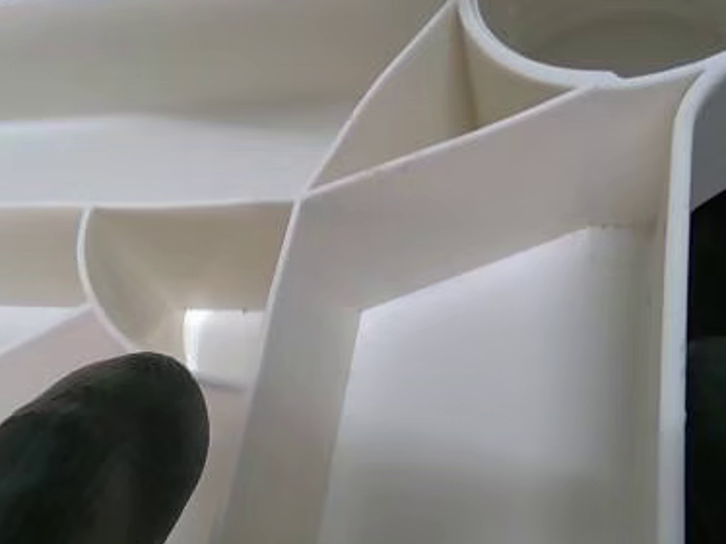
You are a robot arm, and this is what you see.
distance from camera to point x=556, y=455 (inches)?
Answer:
~4.7 in
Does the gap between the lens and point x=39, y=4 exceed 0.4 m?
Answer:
no
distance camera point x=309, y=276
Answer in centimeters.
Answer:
~13.2 cm
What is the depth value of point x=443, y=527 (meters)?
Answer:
~0.119 m
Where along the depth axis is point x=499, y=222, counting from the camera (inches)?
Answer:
~5.2 in
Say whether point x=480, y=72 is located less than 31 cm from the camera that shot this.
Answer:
yes
